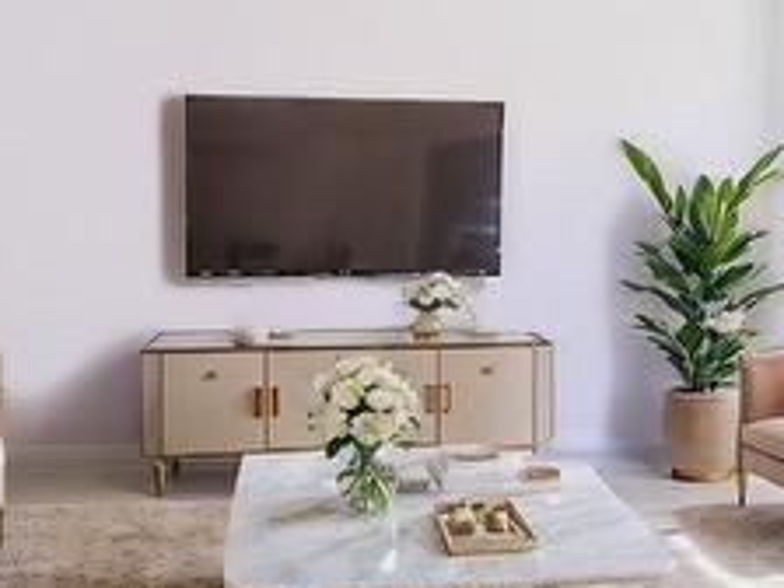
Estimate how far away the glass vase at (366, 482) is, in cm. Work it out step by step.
Endpoints: (360, 450), (360, 515)
Actual size: about 17.3 cm
Apparent size = 515 - 450 = 65 px
Focal length: about 940 px
Distance from the camera = focal length * actual size / apparent size = 940 * 17.3 / 65 = 250.2 cm
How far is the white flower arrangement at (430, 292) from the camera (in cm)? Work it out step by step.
Endpoints: (401, 297), (467, 289)
Actual size: about 29.1 cm
Apparent size = sqrt((467 - 401)^2 + (297 - 289)^2) = 66 px
Distance from the camera = focal length * actual size / apparent size = 940 * 29.1 / 66 = 414.5 cm
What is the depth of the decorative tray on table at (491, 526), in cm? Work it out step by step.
Endpoints: (435, 529), (527, 522)
Actual size: about 22.9 cm
Apparent size = sqrt((527 - 435)^2 + (529 - 522)^2) = 92 px
Distance from the camera = focal length * actual size / apparent size = 940 * 22.9 / 92 = 234.0 cm
